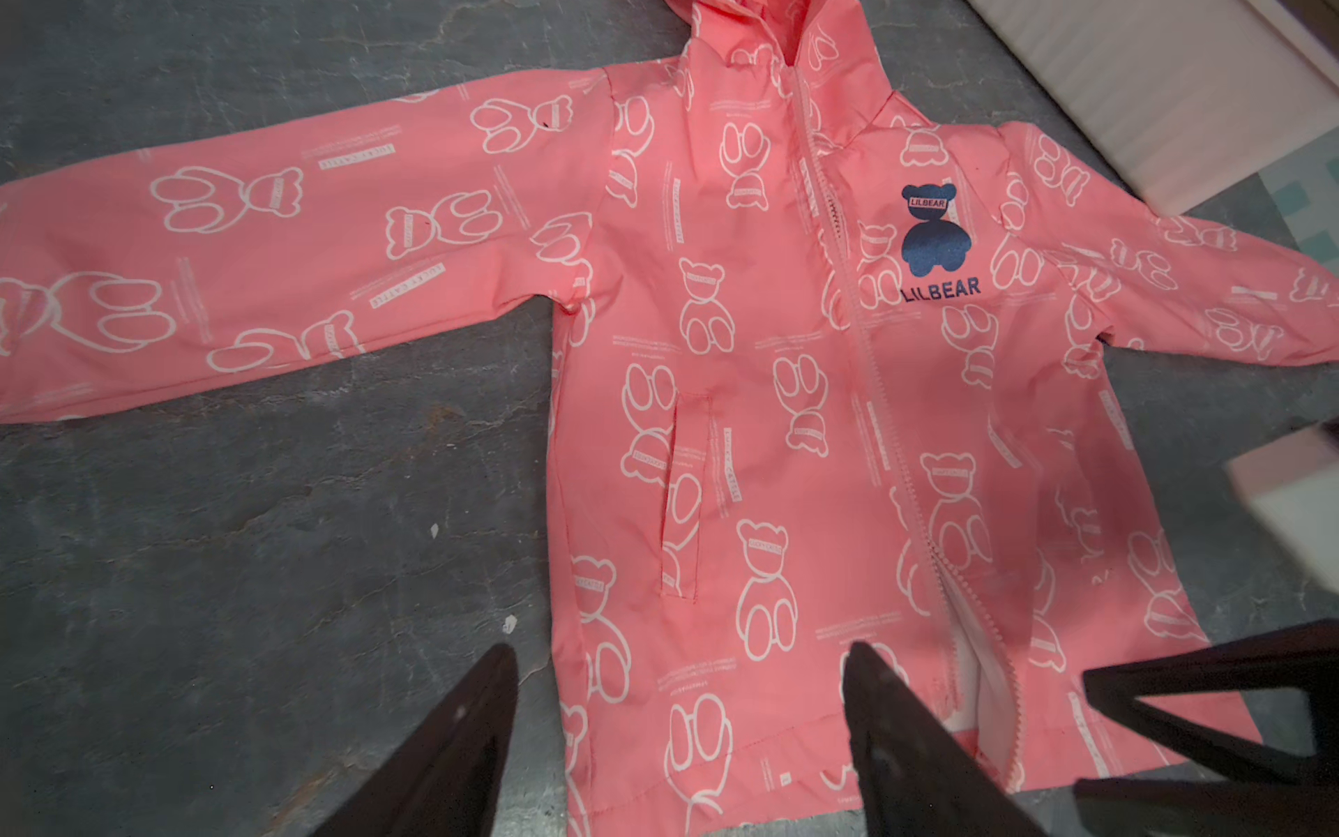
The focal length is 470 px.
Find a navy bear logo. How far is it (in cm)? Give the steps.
Position in the image: (936, 242)
Endpoints: (932, 184), (937, 264)
Apparent size = √((937 − 932)² + (264 − 184)²) = 80 px
True size ≈ 5.9 cm
Distance = focal length × true size ÷ apparent size = 470 × 5.9 ÷ 80 = 34.7 cm
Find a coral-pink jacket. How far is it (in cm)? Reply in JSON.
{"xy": [839, 283], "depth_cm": 31.9}
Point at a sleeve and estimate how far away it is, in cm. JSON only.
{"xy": [230, 259], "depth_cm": 25.0}
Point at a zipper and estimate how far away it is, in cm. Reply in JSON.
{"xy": [950, 579], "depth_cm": 27.4}
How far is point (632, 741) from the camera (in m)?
0.216
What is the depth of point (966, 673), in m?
0.263
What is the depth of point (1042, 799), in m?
0.260
